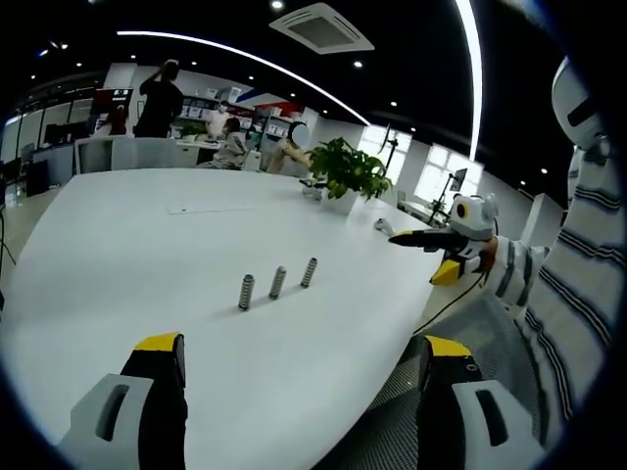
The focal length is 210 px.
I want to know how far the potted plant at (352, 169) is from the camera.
about 80 cm

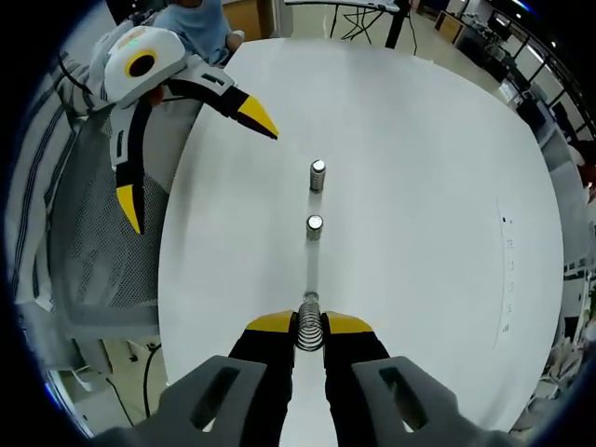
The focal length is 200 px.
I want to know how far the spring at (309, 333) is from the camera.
about 10 cm

